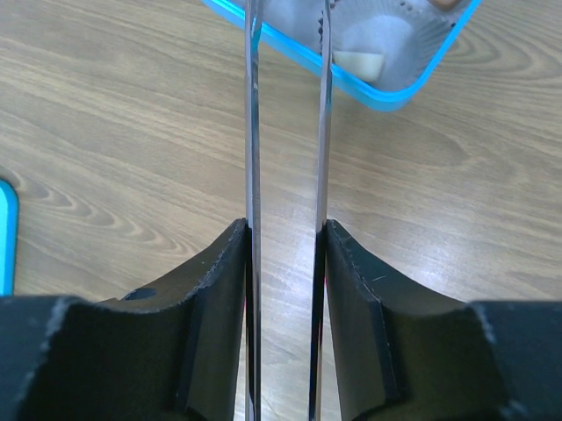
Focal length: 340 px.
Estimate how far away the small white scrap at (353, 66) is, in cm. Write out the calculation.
Actual size: about 3.0 cm
Opposite edges: (337, 65), (381, 69)
Size in the image = sqrt((381 - 337)^2 + (69 - 65)^2) = 44 px
Distance from the camera = focal length * actual size / size in the image = 340 * 3.0 / 44 = 23.2 cm
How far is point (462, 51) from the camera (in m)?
0.245
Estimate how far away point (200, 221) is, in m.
0.302
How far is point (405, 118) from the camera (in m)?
0.258
